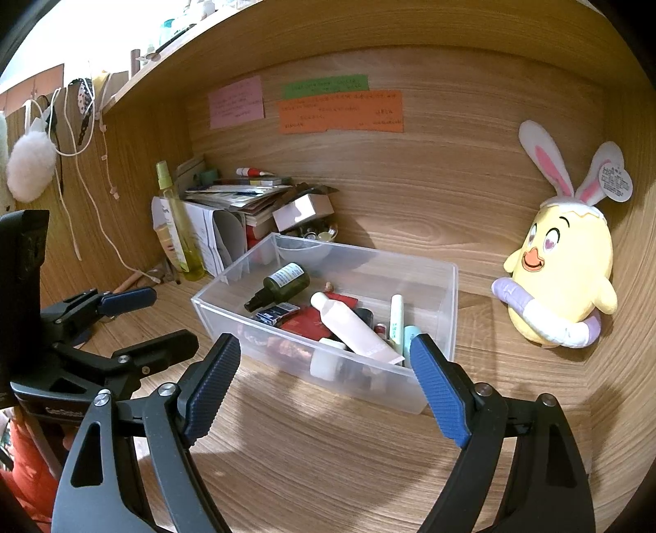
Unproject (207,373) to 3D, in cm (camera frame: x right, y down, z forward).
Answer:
(-4.3, 3.8, 8.2)

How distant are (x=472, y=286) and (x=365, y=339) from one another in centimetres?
22.0

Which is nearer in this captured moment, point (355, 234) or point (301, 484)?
point (301, 484)

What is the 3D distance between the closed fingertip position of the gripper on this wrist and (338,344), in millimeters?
115

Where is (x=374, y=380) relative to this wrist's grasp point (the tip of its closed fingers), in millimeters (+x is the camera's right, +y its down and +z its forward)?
(41, 52, 61)

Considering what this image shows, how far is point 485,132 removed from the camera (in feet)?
0.82

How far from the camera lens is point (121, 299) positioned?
0.543 ft

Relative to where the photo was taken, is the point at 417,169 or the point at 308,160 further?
the point at 308,160

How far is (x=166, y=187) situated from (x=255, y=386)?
327mm

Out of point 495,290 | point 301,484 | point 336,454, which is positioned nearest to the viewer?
point 301,484

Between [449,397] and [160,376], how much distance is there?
317mm

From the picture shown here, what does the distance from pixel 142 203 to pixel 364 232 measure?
45.3cm

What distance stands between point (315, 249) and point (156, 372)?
26.4 centimetres

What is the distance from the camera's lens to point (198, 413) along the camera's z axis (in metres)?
0.07

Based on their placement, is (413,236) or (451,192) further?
(413,236)

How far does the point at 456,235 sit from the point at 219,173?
1.594 ft

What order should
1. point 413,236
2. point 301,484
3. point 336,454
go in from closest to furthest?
point 301,484
point 336,454
point 413,236

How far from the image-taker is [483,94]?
22.0cm

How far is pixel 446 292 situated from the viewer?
28.7 cm

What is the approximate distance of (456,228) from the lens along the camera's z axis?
1.132 ft

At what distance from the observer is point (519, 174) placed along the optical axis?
252 mm

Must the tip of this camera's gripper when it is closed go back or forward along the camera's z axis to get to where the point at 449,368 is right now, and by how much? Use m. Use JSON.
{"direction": "back", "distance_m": 0.046}

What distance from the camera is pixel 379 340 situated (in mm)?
236

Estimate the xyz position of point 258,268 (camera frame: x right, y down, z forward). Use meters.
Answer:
(-0.090, -0.005, 0.347)

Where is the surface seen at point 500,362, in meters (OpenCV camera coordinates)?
(0.205, 0.104, 0.226)

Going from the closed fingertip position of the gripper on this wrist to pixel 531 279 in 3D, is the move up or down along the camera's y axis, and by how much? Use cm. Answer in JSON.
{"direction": "up", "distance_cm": 2.8}

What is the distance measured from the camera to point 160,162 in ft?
1.03
